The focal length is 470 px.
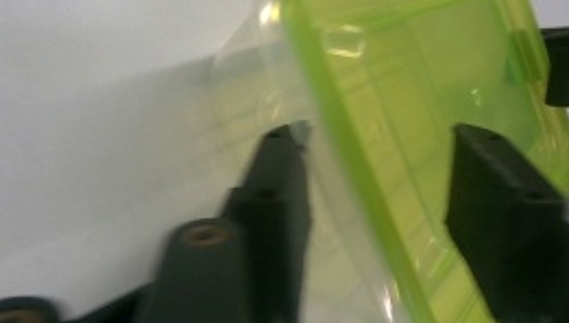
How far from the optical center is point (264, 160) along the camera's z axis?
0.301 feet

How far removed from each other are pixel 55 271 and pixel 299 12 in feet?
0.234

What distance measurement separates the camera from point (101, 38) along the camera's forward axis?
4.74 inches

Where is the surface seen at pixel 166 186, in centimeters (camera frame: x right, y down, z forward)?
(-2.9, 0.6, 12.2)

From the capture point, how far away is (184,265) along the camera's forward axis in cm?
6.8

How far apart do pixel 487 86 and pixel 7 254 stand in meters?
0.154

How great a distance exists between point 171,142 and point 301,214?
5.2 cm

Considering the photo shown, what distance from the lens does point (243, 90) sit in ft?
0.475

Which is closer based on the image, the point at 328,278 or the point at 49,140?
the point at 49,140

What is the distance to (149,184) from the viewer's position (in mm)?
119

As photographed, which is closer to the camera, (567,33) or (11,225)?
(11,225)

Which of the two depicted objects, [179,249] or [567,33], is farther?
[567,33]

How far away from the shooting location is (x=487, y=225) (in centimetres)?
8.2

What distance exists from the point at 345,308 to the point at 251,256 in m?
0.083

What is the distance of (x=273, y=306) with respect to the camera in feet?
0.266

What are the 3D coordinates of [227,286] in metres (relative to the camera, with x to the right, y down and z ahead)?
(-0.007, 0.017, 0.063)

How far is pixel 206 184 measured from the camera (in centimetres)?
12.9
